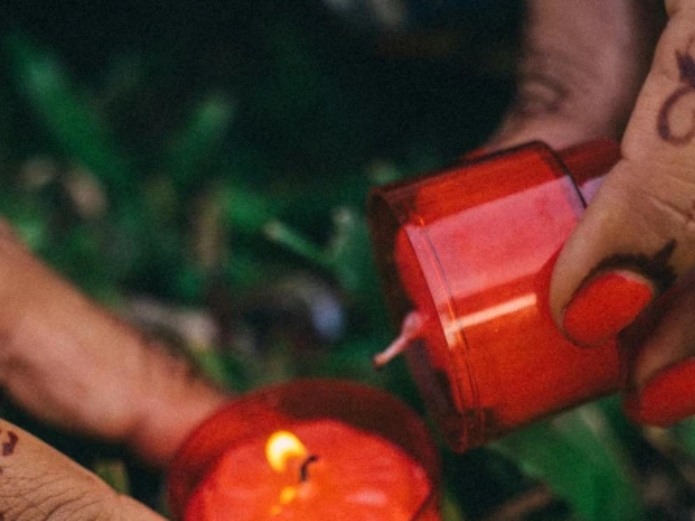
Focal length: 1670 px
The red glass candle holder located at 490,286 closer than 100 millimetres to the lens? Answer yes or no.
No
depth from camera for the spot at pixel 310,339
Write numbers in words.
Four hundred eighteen millimetres
how far between the spot at pixel 412,458 and the spot at pixel 310,339
Write numbers in words.
One hundred twelve millimetres
what is distance of the spot at pixel 412,458 to the camera
Write numbers in words.
Three hundred twelve millimetres
Is the distance from the camera to the spot at pixel 571,363 greater than the distance to the spot at pixel 25,325? Answer yes or no.
No
how far is the spot at pixel 571,363 from the red glass candle holder located at 490,286 in real life
Write numbers in words.
Twenty-one millimetres
